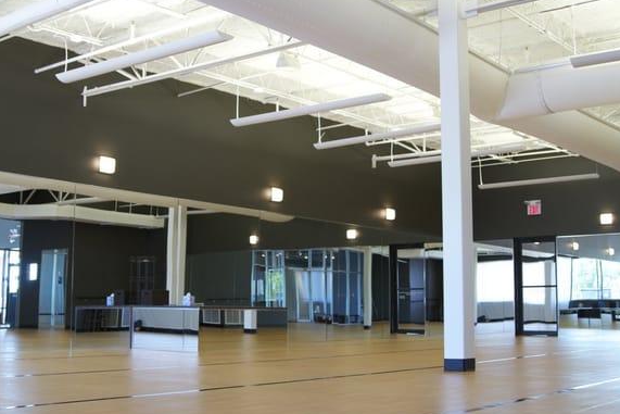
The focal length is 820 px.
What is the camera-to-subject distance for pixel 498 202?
1971cm

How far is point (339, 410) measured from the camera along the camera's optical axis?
5.10m

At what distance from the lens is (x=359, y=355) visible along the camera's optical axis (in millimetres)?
11103

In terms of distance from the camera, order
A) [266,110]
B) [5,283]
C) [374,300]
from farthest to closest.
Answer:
1. [374,300]
2. [266,110]
3. [5,283]

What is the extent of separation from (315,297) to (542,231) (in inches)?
255

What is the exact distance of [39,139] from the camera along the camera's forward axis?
10761 mm

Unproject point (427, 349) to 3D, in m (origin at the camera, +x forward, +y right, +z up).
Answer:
(12.76, 1.82, -2.20)

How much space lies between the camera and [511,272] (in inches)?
773

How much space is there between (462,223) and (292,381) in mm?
2536

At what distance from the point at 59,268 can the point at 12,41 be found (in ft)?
10.1

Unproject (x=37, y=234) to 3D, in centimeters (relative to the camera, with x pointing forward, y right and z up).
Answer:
(1120, -371, -37)

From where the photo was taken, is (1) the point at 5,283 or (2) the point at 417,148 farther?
(2) the point at 417,148

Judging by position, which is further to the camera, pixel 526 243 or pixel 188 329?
pixel 526 243

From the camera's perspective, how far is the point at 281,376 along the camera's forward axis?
25.2 feet

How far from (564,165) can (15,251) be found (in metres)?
12.5

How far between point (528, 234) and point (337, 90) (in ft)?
24.8

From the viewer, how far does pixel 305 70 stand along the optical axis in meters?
12.7

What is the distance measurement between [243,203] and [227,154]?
0.94 m

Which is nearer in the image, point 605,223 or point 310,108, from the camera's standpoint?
point 310,108

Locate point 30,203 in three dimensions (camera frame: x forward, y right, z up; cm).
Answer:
(1104, -374, 4)

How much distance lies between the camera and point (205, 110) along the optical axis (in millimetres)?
13172

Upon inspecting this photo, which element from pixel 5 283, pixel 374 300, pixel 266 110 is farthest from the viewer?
pixel 374 300

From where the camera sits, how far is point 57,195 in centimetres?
1116
